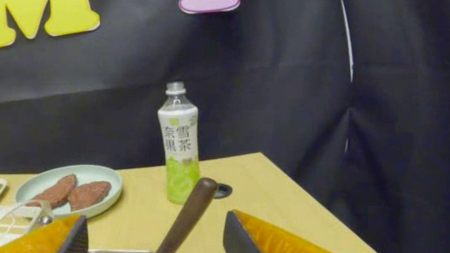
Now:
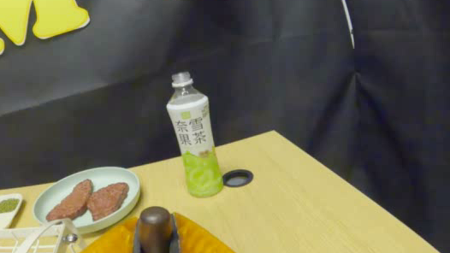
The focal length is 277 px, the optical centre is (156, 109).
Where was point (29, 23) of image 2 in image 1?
[42, 19]
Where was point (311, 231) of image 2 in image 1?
hidden
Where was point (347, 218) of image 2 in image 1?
[316, 237]
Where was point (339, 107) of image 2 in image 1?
[329, 136]
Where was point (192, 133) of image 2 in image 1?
[177, 140]
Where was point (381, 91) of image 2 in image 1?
[372, 125]
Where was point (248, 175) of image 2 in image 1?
[227, 190]
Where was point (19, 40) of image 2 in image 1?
[30, 34]
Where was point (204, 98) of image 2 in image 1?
[193, 108]
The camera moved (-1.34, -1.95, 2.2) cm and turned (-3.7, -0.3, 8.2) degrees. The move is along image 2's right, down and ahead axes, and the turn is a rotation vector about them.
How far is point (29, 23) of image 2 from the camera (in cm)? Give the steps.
Same point in image 1: (42, 19)
Lens distortion: too large to triangulate
Depth ≈ 63.4 cm
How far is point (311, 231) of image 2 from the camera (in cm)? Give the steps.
Same point in image 1: hidden, so can't triangulate
Depth ≈ 26.4 cm
